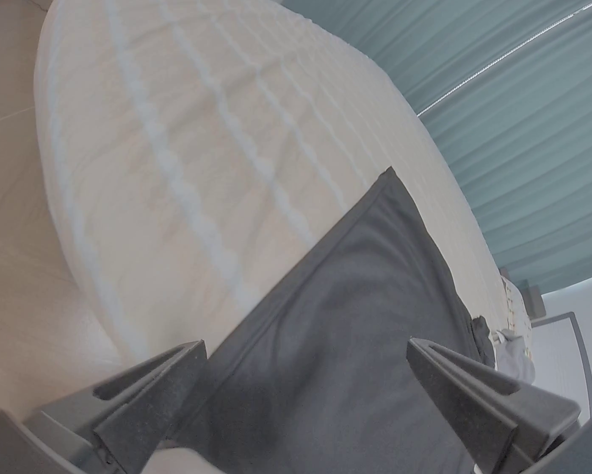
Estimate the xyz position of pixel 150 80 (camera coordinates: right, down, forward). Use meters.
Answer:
(-0.130, -0.137, 0.147)

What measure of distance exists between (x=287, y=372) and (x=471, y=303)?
55.0cm

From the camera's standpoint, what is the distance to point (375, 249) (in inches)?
9.52

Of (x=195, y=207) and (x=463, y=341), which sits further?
(x=463, y=341)

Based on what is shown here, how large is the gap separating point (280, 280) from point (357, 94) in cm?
50.1

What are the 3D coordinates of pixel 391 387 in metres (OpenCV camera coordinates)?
(0.095, 0.152, 0.183)

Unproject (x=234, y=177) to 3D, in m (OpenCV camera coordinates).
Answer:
(-0.049, -0.047, 0.170)

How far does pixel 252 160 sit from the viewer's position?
0.187 meters

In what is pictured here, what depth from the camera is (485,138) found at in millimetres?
1069

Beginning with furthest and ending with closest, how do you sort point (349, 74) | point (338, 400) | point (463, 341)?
point (349, 74) > point (463, 341) > point (338, 400)

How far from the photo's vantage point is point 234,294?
139 mm

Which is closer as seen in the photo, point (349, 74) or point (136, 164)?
point (136, 164)

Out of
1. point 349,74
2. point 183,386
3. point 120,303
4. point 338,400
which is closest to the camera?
point 183,386

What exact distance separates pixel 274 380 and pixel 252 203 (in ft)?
0.425

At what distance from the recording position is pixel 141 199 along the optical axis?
123mm

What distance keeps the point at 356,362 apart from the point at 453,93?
1.696 metres

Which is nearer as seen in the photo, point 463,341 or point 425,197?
point 463,341

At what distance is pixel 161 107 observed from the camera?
5.84 inches

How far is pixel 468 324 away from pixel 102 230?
0.559 meters

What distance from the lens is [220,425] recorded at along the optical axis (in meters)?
0.102

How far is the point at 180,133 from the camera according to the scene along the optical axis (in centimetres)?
15.3

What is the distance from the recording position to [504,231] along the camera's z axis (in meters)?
1.213

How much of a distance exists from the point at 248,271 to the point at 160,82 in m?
0.185
